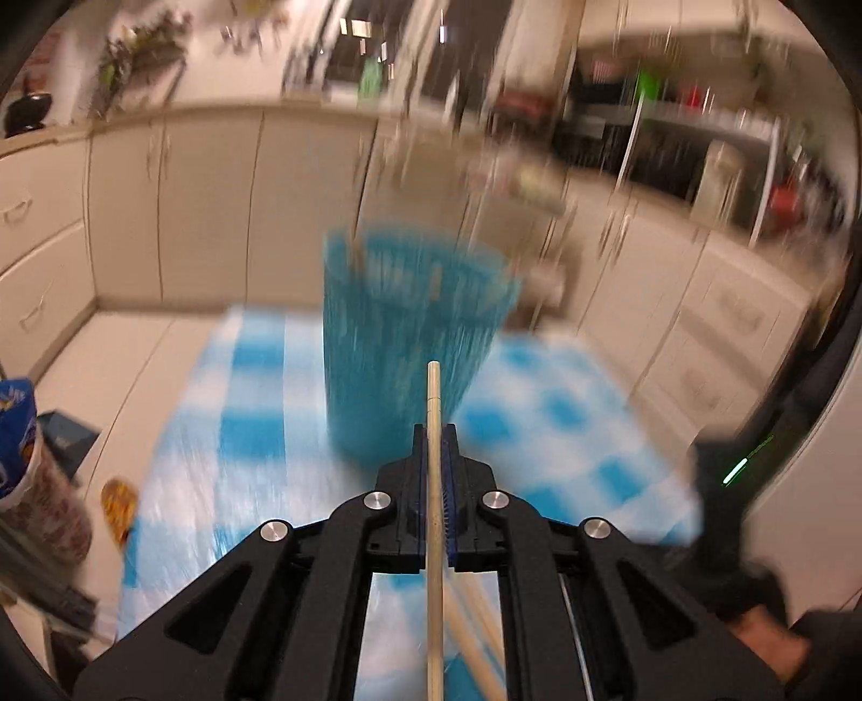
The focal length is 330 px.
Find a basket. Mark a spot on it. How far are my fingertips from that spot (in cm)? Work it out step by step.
Where the fingertips would meet: pixel (427, 437), depth ~ 13.1 cm
Basket: pixel (417, 300), depth ~ 17.6 cm
Ahead = object depth - fingertip depth = 17.6 - 13.1 = 4.5 cm
Right of the fingertips ~ -0.5 cm
Down from the fingertips ~ -6.1 cm
Straight-line distance = sqrt(ahead**2 + right**2 + down**2) = sqrt(4.5**2 + (-0.5)**2 + (-6.1)**2) = 7.6 cm
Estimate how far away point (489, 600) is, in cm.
17.4
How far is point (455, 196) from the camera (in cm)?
105.2
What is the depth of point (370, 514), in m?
0.07
